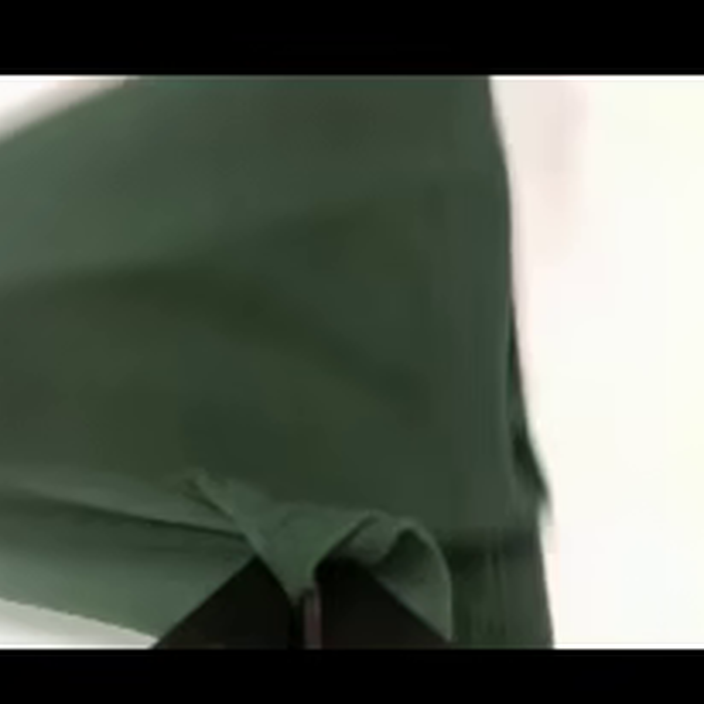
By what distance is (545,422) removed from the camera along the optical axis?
0.710 ft

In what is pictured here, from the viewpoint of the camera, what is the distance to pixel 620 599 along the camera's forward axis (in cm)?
21.5

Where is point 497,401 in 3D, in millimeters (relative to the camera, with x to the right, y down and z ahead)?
(40, 14, 220)

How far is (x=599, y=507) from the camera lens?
0.699 ft

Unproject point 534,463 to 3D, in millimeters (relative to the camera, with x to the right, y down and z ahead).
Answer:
(51, 31, 220)

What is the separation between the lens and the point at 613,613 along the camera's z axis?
0.22 m

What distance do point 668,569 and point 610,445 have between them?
0.115 feet

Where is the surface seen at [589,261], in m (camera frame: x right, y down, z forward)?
(0.059, -0.022, 0.203)

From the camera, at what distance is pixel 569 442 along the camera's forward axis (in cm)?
21.4

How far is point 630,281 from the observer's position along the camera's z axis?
19.9cm

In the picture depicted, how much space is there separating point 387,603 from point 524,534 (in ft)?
0.29

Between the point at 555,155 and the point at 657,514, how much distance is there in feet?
0.31

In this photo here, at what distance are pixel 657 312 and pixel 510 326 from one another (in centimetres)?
3.6

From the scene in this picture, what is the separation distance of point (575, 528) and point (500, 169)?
9.8 centimetres

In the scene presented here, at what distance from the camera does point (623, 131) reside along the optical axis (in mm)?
193

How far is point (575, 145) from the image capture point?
0.653ft

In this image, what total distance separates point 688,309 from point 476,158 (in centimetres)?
6.4

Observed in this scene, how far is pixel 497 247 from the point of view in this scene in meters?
0.21
